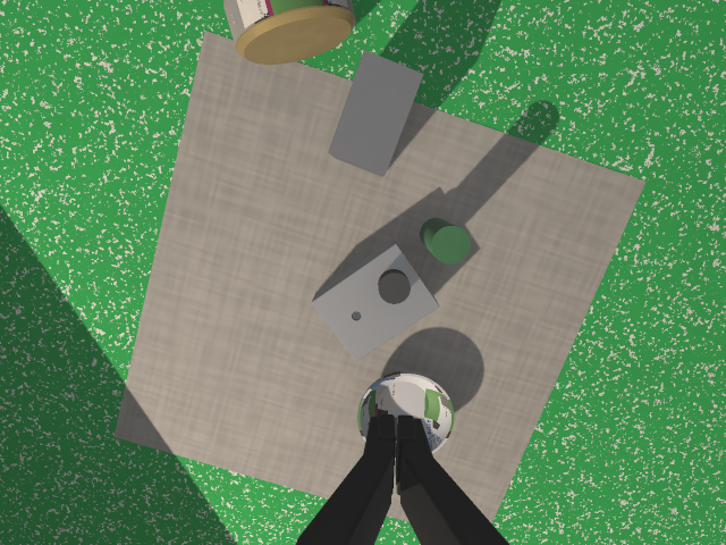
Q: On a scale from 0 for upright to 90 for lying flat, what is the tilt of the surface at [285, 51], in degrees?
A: 0
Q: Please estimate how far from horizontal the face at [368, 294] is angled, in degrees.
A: 0
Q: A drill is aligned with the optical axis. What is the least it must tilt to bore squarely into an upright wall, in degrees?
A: 78
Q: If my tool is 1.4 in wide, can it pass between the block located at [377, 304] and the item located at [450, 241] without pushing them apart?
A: No.
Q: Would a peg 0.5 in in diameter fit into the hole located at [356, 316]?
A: No.
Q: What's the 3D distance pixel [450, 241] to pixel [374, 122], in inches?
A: 3.8
